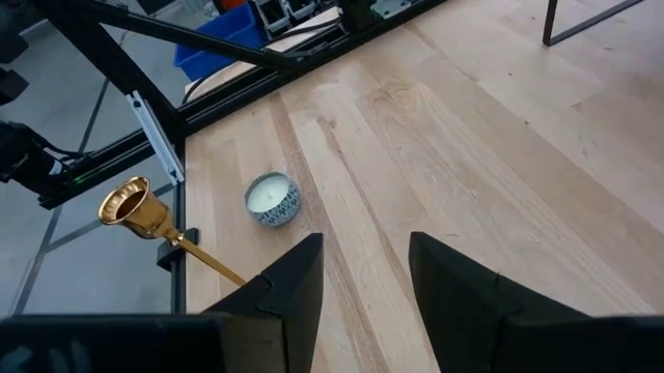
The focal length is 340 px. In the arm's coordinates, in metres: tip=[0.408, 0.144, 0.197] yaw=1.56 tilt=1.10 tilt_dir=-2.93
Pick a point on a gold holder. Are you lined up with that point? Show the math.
Gold holder: pixel (132, 207)
Where the gripper would land if it went straight down: (453, 368)
Error right in the image ~ -0.140 m
Error up in the image ~ 0.059 m
Image right, in the arm's axes = (cos(yaw), sin(yaw)) = (cos(1.56), sin(1.56)) = (0.011, 1.000)
Image up, in the arm's axes = (-sin(yaw), cos(yaw)) = (-1.000, 0.011)
Move = error right * image right + error up * image up = -0.140 * (0.011, 1.000) + 0.059 * (-1.000, 0.011) = (-0.061, -0.139) m
New position = tip + move = (0.408, 0.144) + (-0.061, -0.139) = (0.347, 0.005) m
Distance to move = sqrt((-0.061)**2 + (-0.139)**2) = 0.152 m
Lined up (within 0.02 m)? 0.152 >= 0.02, so no
